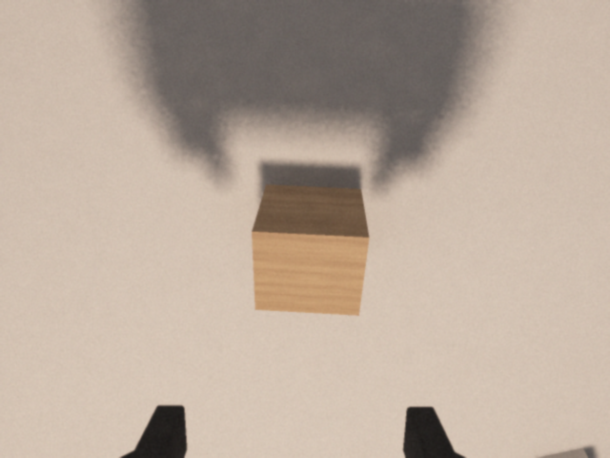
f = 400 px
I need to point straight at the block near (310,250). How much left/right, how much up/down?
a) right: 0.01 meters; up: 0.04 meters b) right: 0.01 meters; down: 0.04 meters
a
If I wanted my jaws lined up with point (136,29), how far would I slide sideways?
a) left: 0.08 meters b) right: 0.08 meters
a
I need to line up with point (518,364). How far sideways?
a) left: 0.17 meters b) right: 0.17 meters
b
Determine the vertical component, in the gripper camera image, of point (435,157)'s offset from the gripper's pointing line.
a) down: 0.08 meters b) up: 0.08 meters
b
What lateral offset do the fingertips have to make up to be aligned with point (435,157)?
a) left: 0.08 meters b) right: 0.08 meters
b
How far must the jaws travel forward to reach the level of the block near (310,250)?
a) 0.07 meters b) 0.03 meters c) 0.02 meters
a
